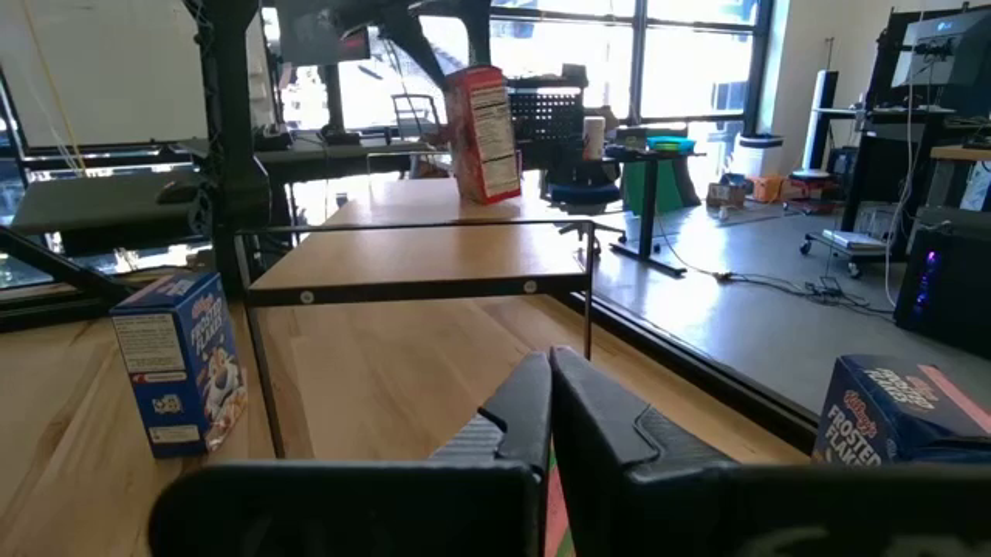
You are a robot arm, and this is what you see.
- forward distance from the jaw tips along the gripper's pointing direction to the box at pixel (174,327): 205 mm
- forward distance from the jaw tips along the gripper's pointing direction to the black frame rail at pixel (548,285): 178 mm
- the box at pixel (174,327) lateral displacement from the fingertips: left by 232 mm
